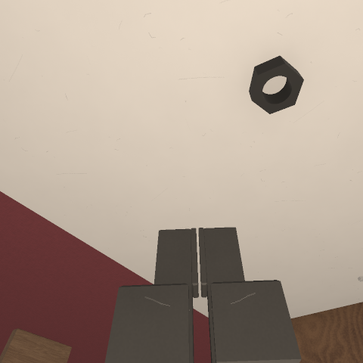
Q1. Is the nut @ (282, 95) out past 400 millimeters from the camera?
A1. no

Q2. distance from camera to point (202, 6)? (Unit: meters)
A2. 0.207 meters

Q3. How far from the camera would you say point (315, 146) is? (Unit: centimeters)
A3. 28.3 centimeters

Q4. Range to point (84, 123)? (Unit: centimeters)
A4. 28.4 centimeters

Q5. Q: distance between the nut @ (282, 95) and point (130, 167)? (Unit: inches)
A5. 7.1 inches

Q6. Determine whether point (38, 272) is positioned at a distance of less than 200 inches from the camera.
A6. yes

